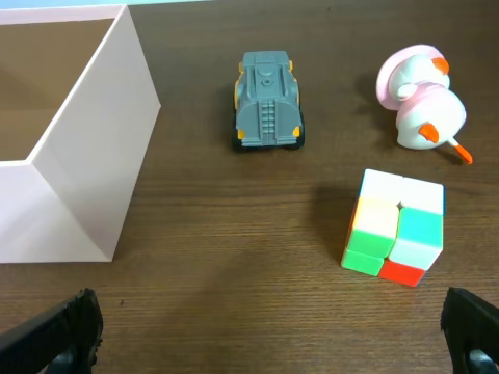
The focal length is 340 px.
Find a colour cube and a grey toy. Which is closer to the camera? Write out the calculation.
Colour cube: at (396, 226), depth ≈ 19.4 cm
Grey toy: at (269, 126), depth ≈ 26.8 cm
Depths: 19.4 < 26.8
Answer: colour cube
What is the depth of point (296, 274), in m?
0.23
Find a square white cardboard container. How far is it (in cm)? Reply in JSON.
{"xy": [31, 208], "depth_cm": 18.8}
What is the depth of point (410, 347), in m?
0.20
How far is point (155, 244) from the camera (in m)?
0.25
